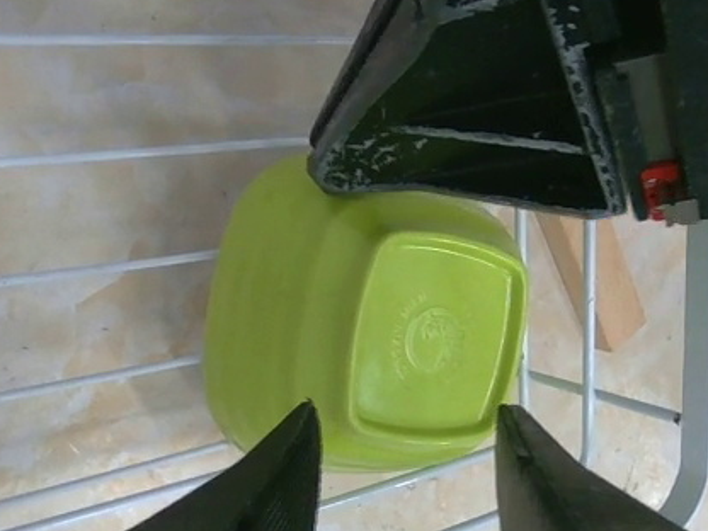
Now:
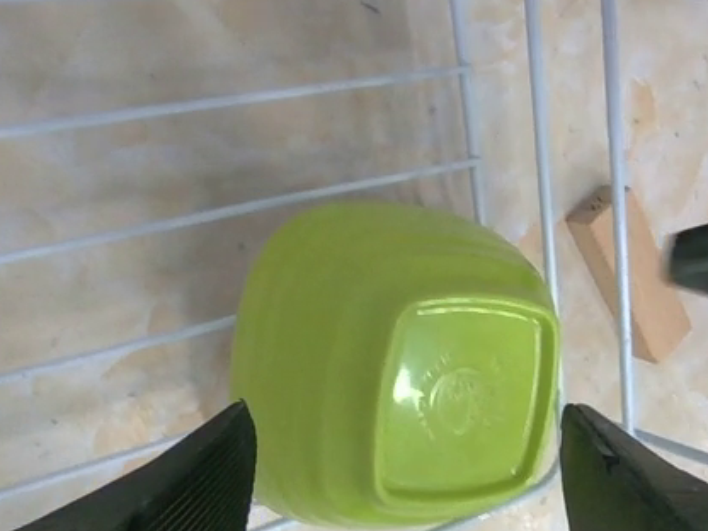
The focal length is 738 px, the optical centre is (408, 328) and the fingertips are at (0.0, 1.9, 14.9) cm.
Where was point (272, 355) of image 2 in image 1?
[252, 287]
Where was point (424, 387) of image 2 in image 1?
[399, 322]
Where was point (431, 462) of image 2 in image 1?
[402, 397]
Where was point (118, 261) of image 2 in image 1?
[104, 193]
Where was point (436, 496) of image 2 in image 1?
[407, 431]
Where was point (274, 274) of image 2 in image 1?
[260, 207]
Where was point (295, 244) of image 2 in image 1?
[281, 179]
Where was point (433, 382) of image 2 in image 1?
[407, 319]
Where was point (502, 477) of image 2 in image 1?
[470, 421]
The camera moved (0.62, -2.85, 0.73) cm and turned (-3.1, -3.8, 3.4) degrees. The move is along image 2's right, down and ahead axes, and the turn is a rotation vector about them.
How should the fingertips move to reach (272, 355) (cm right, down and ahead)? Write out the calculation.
Same point in image 1: (252, 287)
Lens distortion: small
Without the rotation = (252, 287) rotated by (3.1, 3.8, -3.4) degrees = (299, 255)
Parallax in y = 255 - 355 = -100 px
Pixels from centre = 255 - 328 = -73 px
Depth = (focal length × move down - pixels from centre × move ahead) / parallax = (738 × (-2.85) - (-73) × 0.73) / (-100) = (-2103.3 - (-53.29)) / (-100) = -2050.01 / (-100) = 20.5 cm
Right of the camera = (x - centre x) × depth / focal length = (272 - 408) × 20.5 / 738 = -3.8 cm
Down from the camera = (y - centre y) × depth / focal length = (355 - 328) × 20.5 / 738 = 0.8 cm
Offset = (right, down, depth) - fingertips = (-3.8, 0.8, 20.5) - (0.0, 1.9, 14.9) = (-3.8, -1.1, 5.6) cm
Between the fingers? no
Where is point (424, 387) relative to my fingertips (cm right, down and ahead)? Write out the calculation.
Same point in image 1: (399, 322)
Lens distortion: small
Without the rotation = (399, 322) rotated by (3.1, 3.8, -3.4) degrees = (446, 281)
Parallax in y = 281 - 387 = -106 px
Pixels from centre = 281 - 328 = -47 px
Depth = (focal length × move down - pixels from centre × move ahead) / parallax = (738 × (-2.85) - (-47) × 0.73) / (-106) = (-2103.3 - (-34.31)) / (-106) = -2068.99 / (-106) = 19.5 cm
Right of the camera = (x - centre x) × depth / focal length = (424 - 408) × 19.5 / 738 = 0.4 cm
Down from the camera = (y - centre y) × depth / focal length = (387 - 328) × 19.5 / 738 = 1.6 cm
Offset = (right, down, depth) - fingertips = (0.4, 1.6, 19.5) - (0.0, 1.9, 14.9) = (0.4, -0.3, 4.6) cm
Between the fingers? no
